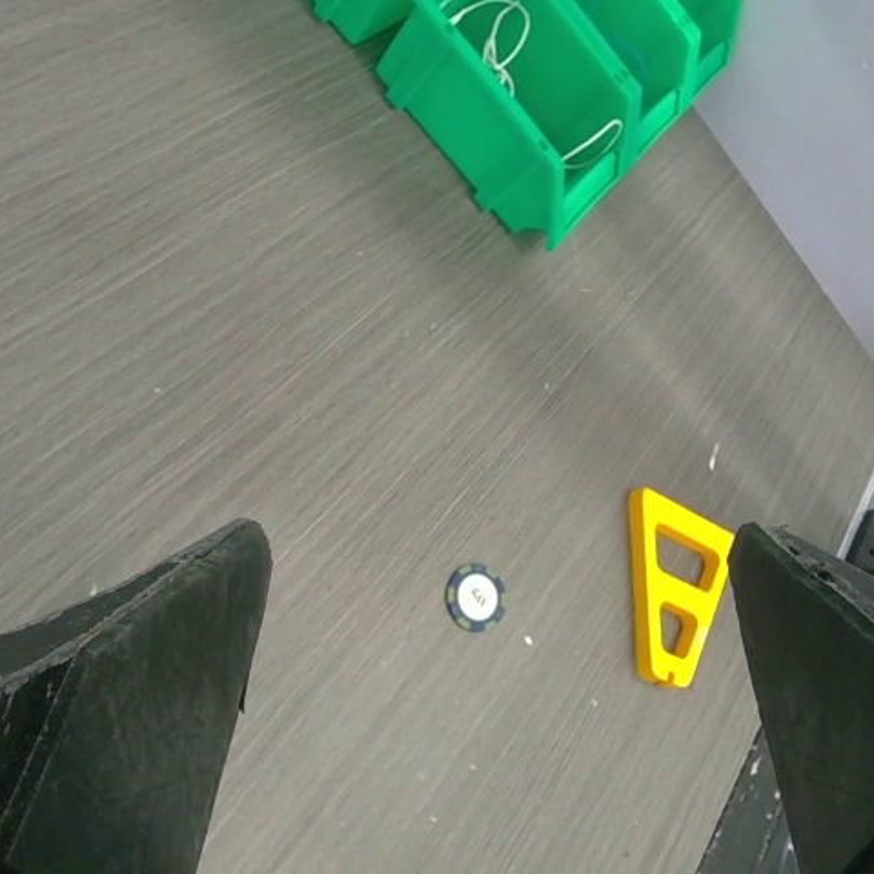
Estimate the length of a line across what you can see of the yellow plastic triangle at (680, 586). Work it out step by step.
Actual span ≈ 12.6 cm
Endpoints: (680, 505), (680, 687)
Span in the image = 687 − 505 = 182 px
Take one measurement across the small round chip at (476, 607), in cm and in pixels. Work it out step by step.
Actual span ≈ 4.0 cm
Endpoints: (476, 563), (476, 632)
Span in the image = 632 − 563 = 69 px
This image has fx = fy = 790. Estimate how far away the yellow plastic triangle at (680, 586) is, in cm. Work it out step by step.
Distance from the camera = focal length × actual span / span in the image = 790 × 12.6 / 182 = 54.7 cm
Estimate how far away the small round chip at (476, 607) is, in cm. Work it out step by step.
Distance from the camera = focal length × actual span / span in the image = 790 × 4.0 / 69 = 45.8 cm
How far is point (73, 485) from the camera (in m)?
0.366
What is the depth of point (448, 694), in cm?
44.4
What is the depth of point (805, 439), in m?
0.710
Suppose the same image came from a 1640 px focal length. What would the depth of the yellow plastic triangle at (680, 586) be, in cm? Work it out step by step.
Distance from the camera = focal length × actual span / span in the image = 1640 × 12.6 / 182 = 113.5 cm
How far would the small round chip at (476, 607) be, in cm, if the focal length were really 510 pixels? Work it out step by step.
Distance from the camera = focal length × actual span / span in the image = 510 × 4.0 / 69 = 29.6 cm
